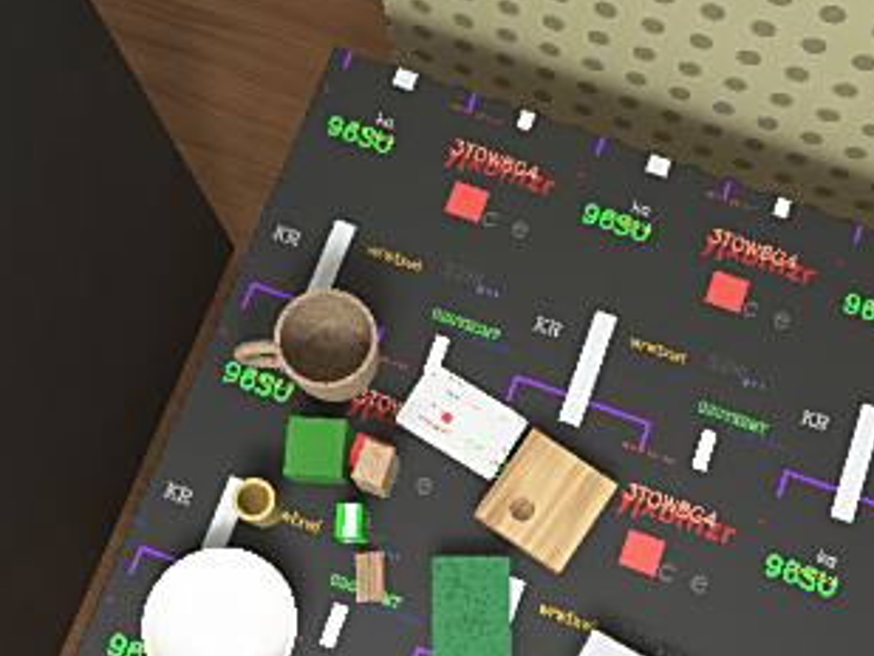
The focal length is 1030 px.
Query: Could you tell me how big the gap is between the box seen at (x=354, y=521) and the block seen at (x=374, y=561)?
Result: 0.7 centimeters
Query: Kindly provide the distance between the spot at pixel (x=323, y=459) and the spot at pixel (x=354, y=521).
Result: 5.3 centimeters
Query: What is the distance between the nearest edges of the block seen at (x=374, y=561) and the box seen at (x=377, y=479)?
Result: 4.0 centimeters
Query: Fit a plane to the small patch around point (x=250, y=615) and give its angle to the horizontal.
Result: 2°
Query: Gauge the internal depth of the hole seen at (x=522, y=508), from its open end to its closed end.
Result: 1.3 centimeters
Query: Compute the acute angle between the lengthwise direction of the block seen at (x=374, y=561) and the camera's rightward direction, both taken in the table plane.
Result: 88°
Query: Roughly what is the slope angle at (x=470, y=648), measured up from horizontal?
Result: 0°
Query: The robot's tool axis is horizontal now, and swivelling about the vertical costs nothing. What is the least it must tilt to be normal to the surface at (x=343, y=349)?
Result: 90°
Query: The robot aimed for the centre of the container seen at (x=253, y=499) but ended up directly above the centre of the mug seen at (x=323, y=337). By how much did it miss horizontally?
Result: 12.2 centimeters
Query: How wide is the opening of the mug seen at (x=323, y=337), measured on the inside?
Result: 6.4 centimeters
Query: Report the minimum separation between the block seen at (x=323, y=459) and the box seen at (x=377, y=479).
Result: 1.0 centimeters
